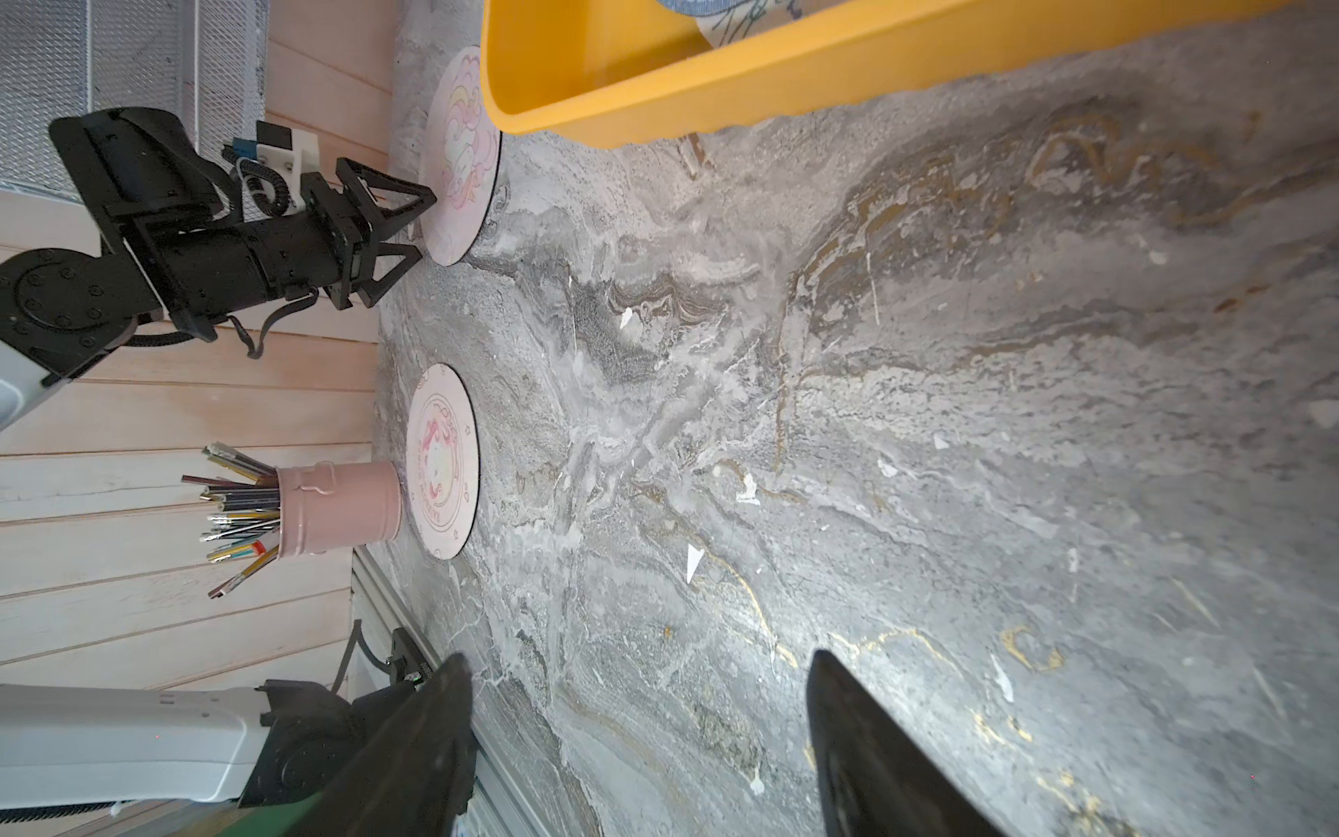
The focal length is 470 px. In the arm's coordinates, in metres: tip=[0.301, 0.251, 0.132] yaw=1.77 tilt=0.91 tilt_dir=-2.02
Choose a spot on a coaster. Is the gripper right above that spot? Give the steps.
Coaster: at (443, 434)
Spot straight below the gripper: (875, 564)
Error right in the picture ≈ -0.408 m
Error up in the picture ≈ 0.043 m
Picture right, in the arm's axes = (cos(yaw), sin(yaw)) = (cos(1.77), sin(1.77)) = (-0.198, 0.980)
Picture up, in the arm's axes = (-sin(yaw), cos(yaw)) = (-0.980, -0.198)
Move = error right × picture right + error up × picture up = -0.408 × (-0.198, 0.980) + 0.043 × (-0.980, -0.198) = (0.039, -0.408) m
New position = tip + move = (0.301, 0.251) + (0.039, -0.408) = (0.340, -0.157) m
Distance to move = √(0.039² + (-0.408)²) = 0.410 m
Lined up (within 0.02 m)? 0.410 ≥ 0.02, so no
